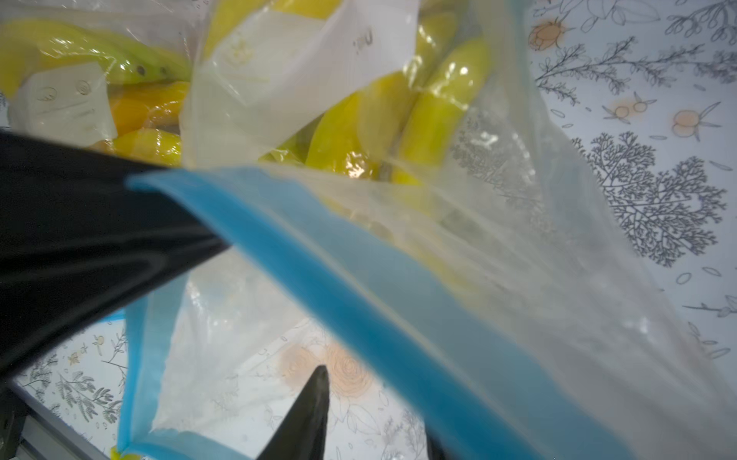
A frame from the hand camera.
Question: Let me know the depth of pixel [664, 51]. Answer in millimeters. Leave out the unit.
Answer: 153

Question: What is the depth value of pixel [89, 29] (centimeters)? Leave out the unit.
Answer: 19.2

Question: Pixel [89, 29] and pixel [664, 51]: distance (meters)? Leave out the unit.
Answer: 0.388

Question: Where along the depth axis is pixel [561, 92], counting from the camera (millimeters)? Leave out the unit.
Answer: 166

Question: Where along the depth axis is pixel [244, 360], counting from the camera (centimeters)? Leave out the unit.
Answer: 20.8

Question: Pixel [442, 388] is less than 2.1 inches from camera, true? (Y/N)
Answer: N

